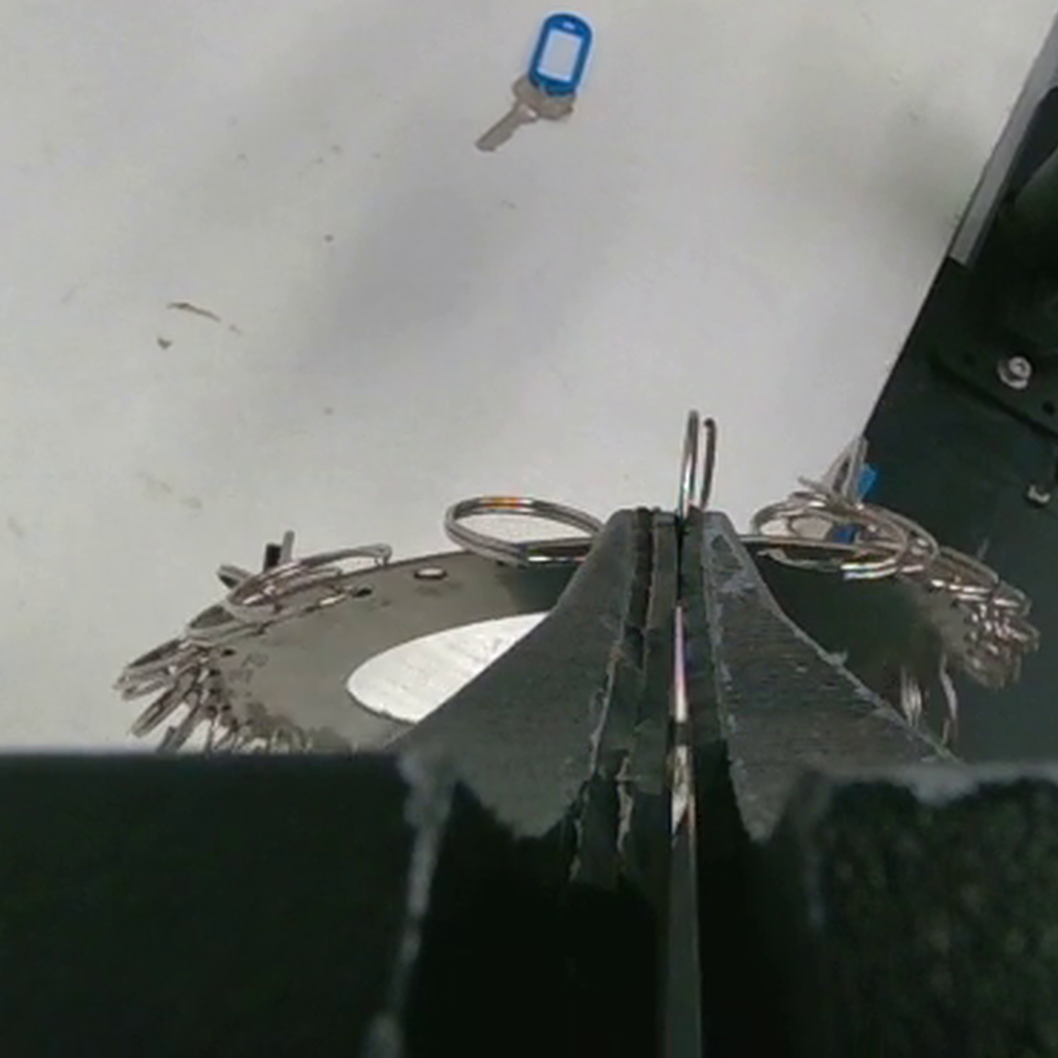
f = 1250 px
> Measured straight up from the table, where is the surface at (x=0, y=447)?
It's 0.0 inches up.
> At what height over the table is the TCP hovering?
The drop is 10.5 inches.
